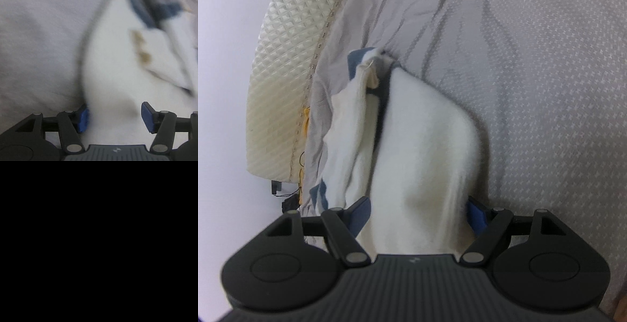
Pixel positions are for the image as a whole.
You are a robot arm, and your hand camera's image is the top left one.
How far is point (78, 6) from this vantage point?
0.189m

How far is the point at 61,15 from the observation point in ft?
0.566

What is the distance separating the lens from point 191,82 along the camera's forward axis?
14.14 inches

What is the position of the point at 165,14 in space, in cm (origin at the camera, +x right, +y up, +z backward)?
(14.1, 14.3, -26.5)

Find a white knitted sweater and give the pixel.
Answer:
[118,69]

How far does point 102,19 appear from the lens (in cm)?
20.3

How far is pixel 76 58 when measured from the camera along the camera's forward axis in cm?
18.6

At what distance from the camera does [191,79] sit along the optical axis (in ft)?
1.160

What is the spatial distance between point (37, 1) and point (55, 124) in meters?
0.144

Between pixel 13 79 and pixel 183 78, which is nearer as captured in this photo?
pixel 13 79

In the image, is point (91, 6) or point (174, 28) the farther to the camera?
point (174, 28)

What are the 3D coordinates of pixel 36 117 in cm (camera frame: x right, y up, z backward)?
(-4.4, -2.6, -9.3)

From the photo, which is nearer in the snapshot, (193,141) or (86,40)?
(193,141)

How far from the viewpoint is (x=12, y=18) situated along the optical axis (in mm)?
130

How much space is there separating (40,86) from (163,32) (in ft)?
0.895

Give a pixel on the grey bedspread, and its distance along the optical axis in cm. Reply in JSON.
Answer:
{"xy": [20, 26], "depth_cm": 13.8}

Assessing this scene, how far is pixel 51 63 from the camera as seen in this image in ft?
0.545
